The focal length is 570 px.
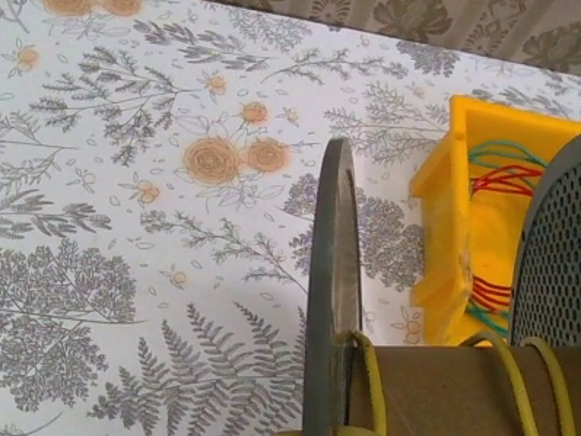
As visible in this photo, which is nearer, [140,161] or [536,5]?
[140,161]

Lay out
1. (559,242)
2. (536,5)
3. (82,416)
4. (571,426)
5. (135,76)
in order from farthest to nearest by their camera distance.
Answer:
(536,5)
(135,76)
(82,416)
(559,242)
(571,426)

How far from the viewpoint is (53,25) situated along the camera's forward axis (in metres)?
0.446

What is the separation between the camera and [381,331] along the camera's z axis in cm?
38.7

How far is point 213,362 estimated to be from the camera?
1.167 ft

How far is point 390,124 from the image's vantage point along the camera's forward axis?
0.468 meters

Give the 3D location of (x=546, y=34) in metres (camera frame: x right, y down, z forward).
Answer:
(0.225, -0.161, 0.502)

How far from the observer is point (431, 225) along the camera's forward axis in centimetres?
40.9

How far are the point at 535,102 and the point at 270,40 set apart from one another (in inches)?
9.59

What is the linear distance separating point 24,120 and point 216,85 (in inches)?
5.58

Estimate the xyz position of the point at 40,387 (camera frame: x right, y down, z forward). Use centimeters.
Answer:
(-14.7, 9.9, 33.0)

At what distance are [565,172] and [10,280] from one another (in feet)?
1.057

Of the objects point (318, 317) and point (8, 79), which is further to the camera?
point (8, 79)

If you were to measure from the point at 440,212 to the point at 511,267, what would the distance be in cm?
8.6

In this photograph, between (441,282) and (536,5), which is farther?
(536,5)

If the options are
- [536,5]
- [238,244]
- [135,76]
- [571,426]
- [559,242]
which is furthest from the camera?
[536,5]

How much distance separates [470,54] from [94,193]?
35.3 centimetres

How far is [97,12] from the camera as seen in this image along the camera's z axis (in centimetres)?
46.0

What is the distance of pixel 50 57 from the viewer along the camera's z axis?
433mm

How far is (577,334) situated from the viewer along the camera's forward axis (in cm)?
15.2

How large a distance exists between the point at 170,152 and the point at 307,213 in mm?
109

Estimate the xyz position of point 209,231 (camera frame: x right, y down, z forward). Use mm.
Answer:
(-56, 9, 395)

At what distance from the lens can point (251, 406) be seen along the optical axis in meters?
0.348
